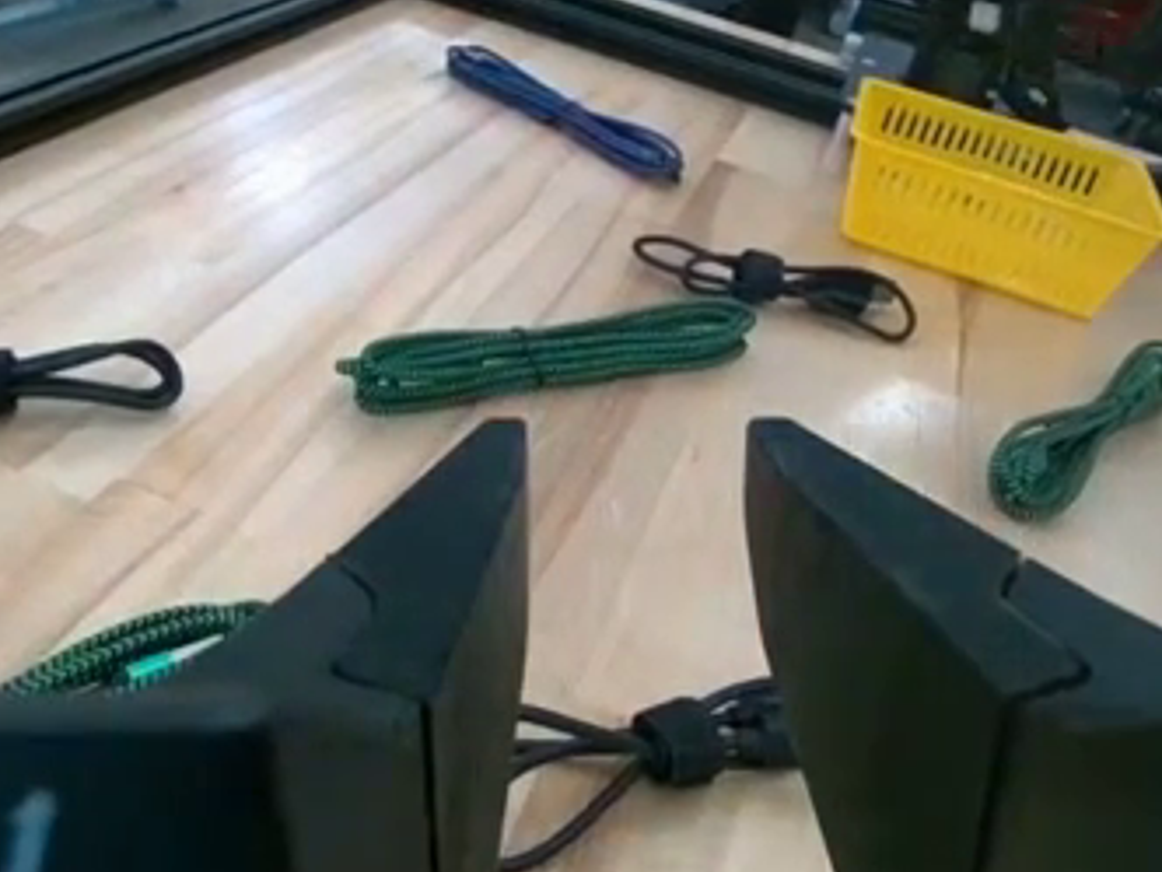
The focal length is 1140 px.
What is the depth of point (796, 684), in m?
0.09
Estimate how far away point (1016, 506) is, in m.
0.39
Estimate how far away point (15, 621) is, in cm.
26.6
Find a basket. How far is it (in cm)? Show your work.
Position in the image: (988, 197)
Edge pixels: (855, 152), (1154, 251)
Apparent size = √((1154 − 855)² + (251 − 152)²) = 315 px
Actual size ≈ 14.2 cm
Depth = focal length × actual size / apparent size = 1140 × 14.2 / 315 = 51.4 cm
